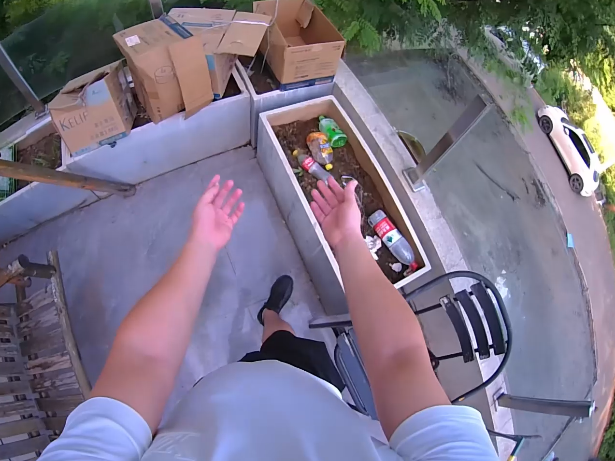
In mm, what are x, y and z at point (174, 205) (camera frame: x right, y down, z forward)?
(-768, -142, 1589)

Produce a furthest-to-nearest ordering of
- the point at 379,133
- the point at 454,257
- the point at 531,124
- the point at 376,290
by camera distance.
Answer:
the point at 531,124 → the point at 379,133 → the point at 454,257 → the point at 376,290

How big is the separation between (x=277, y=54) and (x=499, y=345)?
153.0 cm

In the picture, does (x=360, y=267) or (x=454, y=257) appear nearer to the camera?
(x=360, y=267)

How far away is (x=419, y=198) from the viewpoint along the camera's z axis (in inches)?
52.72

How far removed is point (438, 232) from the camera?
1.294 m

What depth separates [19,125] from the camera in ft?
3.599

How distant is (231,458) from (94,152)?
4.943ft

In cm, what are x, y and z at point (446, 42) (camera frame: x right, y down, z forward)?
(169.6, -211.3, 264.8)

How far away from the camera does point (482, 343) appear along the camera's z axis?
0.951 metres

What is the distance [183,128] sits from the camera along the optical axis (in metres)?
1.347

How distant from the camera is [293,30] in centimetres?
146.7

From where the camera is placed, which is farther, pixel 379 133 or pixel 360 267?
pixel 379 133

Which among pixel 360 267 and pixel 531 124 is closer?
pixel 360 267

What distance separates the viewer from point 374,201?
1.437m

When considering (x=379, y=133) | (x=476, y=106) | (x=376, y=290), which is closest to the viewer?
(x=376, y=290)

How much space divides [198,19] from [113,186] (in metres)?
1.047

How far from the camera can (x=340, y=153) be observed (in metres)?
1.524

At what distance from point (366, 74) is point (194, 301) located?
216.7 centimetres

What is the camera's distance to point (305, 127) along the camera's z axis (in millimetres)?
1560

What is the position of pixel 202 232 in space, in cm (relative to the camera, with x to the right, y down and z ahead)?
(-18.7, 0.5, 50.6)

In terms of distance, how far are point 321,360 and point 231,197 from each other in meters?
0.471

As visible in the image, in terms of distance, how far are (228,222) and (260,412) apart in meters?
0.382
